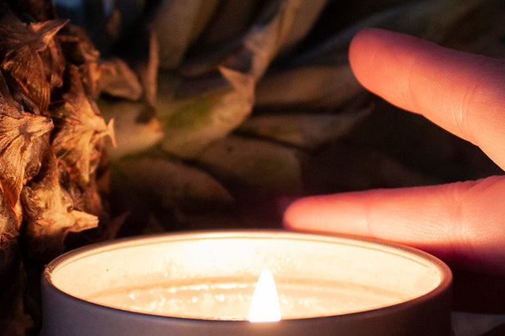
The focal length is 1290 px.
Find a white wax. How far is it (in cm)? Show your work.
Pixel: (240, 269)
Edges: (53, 276), (443, 272)
Size in pixels = √((443 - 53)² + (276 - 272)²) = 390 px
Physical size ≈ 8.1 cm
Distance from the camera = focal length · physical size / size in pixels = 1290 · 8.1 / 390 = 26.8 cm
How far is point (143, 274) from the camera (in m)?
0.264
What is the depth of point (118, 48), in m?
0.302
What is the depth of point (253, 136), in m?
0.305
